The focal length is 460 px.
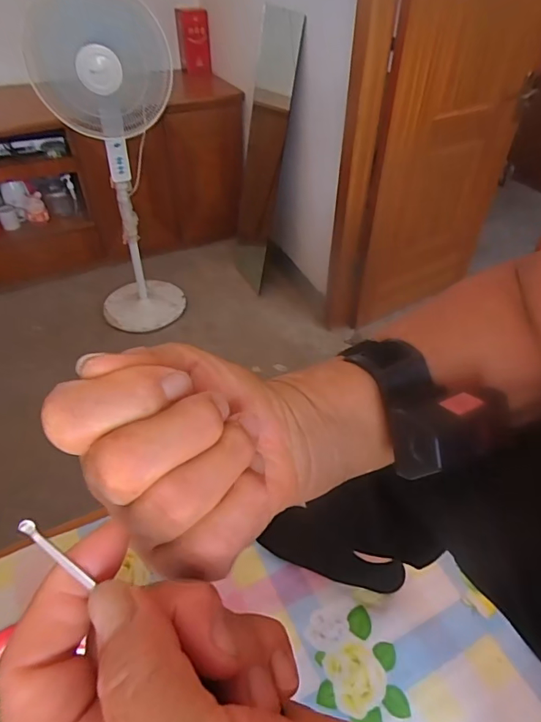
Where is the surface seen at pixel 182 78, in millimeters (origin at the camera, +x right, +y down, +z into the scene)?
(-404, -1295, 2100)

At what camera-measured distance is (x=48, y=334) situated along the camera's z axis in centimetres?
204.0

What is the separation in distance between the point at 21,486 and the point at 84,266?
109.5 cm

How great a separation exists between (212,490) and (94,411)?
0.046m

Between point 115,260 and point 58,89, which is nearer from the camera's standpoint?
point 58,89

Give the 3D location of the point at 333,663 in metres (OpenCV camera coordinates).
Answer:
(0.082, 0.388, 0.595)

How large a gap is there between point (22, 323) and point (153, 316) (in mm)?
537

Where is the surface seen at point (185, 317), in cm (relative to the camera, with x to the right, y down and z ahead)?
(-38.8, -19.9, 210.6)

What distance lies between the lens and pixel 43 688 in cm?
12.3

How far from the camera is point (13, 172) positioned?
1.873 meters

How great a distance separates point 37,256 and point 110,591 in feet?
7.529

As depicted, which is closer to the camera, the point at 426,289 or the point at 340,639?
the point at 340,639

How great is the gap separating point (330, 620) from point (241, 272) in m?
1.822

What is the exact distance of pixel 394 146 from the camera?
1732 mm

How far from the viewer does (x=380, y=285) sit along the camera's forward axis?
2298mm

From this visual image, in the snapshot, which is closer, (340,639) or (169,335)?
(340,639)

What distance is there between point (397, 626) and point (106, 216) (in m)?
2.054

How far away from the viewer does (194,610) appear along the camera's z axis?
0.461 ft

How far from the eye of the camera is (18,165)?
6.179ft

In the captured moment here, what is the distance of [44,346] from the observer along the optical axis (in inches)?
77.93

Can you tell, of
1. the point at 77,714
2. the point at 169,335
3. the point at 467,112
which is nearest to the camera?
the point at 77,714

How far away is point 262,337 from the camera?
217.0cm

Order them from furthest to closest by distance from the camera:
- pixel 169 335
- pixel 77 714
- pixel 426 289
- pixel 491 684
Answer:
1. pixel 426 289
2. pixel 169 335
3. pixel 491 684
4. pixel 77 714
